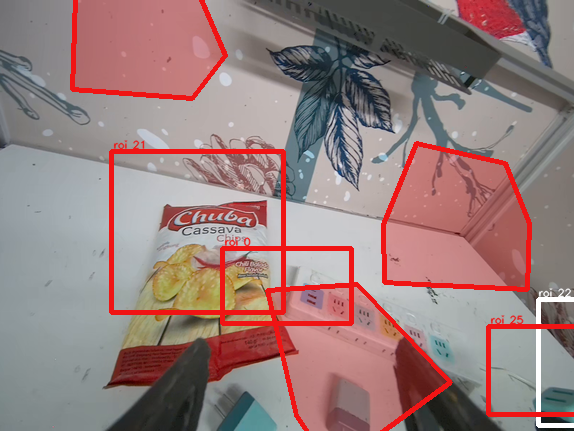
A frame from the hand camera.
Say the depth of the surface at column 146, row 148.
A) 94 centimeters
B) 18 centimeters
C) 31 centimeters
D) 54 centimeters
D
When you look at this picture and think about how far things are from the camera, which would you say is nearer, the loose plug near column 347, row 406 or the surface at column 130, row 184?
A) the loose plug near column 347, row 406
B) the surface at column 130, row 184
A
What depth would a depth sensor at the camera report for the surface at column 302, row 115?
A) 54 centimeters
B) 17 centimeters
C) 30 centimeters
A
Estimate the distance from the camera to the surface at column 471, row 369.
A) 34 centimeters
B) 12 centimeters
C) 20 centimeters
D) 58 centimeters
A
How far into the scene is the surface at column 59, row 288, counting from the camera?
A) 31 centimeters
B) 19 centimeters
A
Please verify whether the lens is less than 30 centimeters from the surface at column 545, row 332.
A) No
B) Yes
A
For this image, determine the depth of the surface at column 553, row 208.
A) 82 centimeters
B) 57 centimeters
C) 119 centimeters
B
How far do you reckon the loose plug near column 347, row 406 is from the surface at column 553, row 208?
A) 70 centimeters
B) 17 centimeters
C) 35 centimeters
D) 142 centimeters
A
